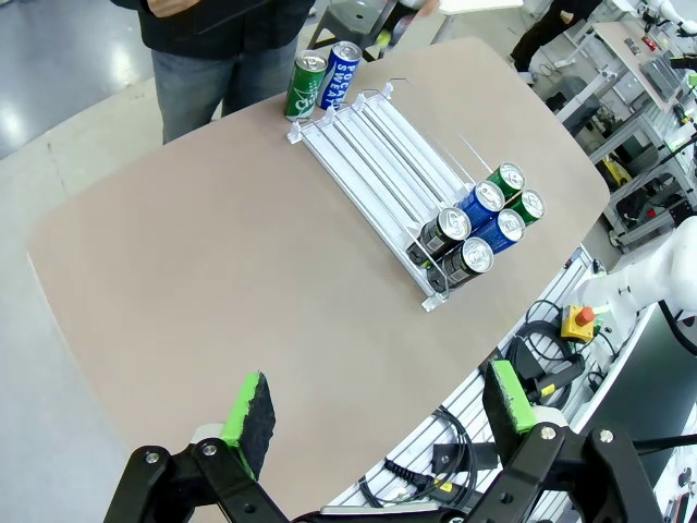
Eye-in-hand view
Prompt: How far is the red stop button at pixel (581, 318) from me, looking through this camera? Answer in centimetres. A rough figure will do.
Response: It's roughly 79 centimetres from the lens.

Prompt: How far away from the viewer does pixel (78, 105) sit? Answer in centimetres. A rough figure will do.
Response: About 147 centimetres.

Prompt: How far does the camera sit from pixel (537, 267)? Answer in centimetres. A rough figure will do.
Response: Close to 72 centimetres.

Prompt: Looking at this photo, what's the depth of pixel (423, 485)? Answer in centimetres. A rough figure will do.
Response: It's roughly 65 centimetres from the lens.

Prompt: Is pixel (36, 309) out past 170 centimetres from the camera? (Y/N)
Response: N

